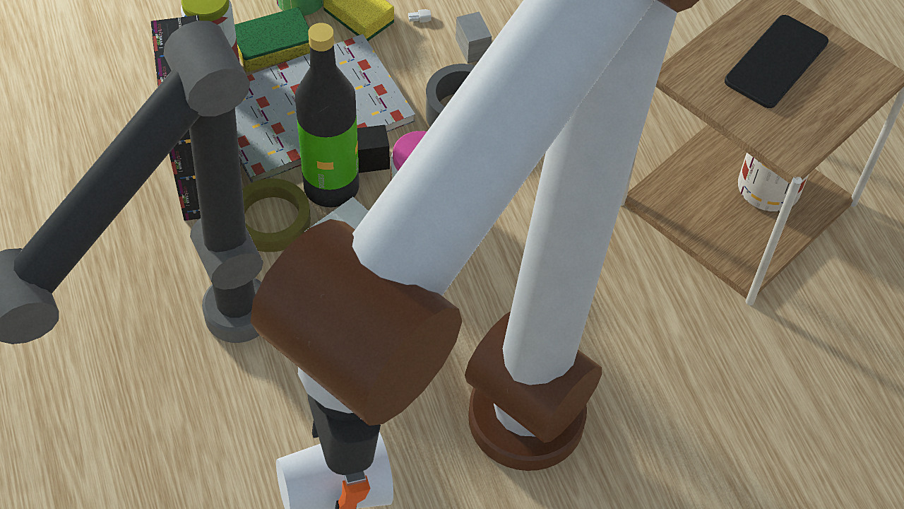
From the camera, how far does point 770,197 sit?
1845 millimetres

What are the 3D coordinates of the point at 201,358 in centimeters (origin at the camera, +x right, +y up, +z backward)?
(-31.4, -13.0, -173.8)

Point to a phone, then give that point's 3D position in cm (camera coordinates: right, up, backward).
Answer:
[776, 61], at (39.4, 23.4, -168.4)

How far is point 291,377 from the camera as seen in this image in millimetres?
1727

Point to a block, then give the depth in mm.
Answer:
[373,148], 1870 mm

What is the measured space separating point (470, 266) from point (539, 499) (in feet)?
1.111

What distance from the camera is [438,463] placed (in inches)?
65.64

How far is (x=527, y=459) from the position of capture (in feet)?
5.376

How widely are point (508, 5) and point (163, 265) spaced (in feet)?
2.188

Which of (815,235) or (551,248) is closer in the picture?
(551,248)

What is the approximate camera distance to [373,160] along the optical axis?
1891mm

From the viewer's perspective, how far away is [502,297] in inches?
70.97

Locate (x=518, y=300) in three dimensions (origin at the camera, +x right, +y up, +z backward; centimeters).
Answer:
(7.0, -4.9, -147.9)

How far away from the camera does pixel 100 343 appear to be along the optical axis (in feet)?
5.727

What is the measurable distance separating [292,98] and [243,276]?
1.306 ft

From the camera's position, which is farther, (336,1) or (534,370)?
(336,1)

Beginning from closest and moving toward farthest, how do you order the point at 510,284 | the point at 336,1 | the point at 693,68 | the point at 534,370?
the point at 534,370 < the point at 693,68 < the point at 510,284 < the point at 336,1

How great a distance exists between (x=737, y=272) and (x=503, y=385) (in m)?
0.420

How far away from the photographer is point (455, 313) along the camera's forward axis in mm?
1034
